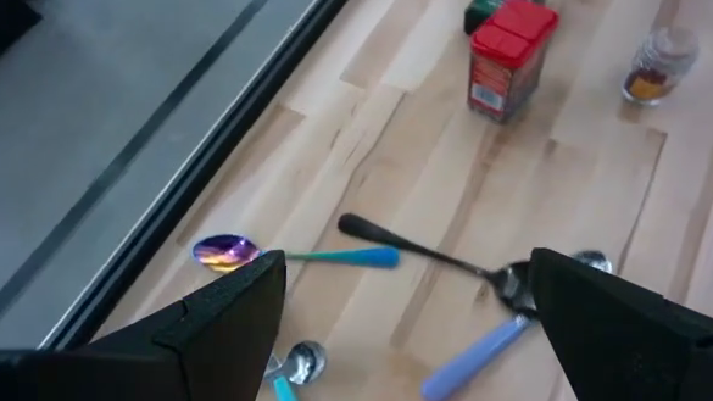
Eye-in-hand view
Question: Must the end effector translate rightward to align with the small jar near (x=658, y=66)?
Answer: yes

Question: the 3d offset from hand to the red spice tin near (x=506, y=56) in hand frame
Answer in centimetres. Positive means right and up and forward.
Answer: [9.1, 5.4, 22.2]

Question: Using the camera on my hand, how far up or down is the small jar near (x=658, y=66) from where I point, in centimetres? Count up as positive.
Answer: 4.7

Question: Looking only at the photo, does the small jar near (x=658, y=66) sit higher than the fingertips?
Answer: yes

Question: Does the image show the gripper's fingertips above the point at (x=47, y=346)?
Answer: yes

